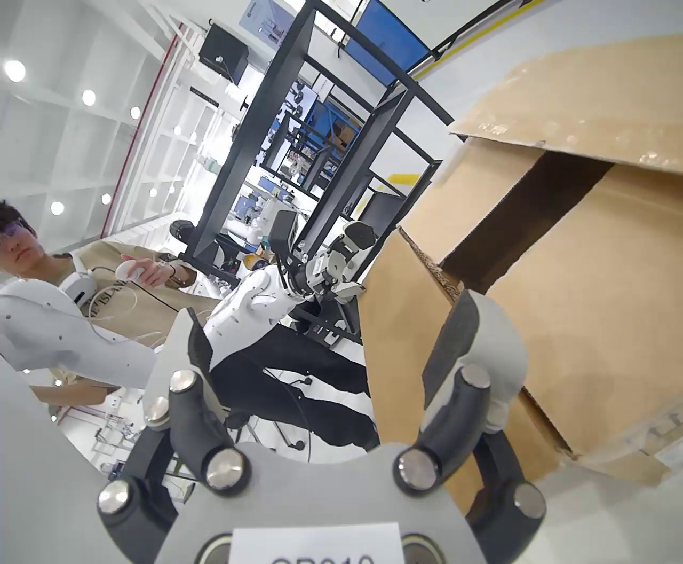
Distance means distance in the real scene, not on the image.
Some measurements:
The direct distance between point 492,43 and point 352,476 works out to 9.9 feet.
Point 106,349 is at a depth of 1.5 feet.
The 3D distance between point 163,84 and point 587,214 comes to 19.7 feet.
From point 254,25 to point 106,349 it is 12.4 feet.
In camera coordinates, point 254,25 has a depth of 8.8 feet.
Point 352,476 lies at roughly 0.2 feet from the camera.
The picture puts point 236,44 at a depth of 9.1 feet.
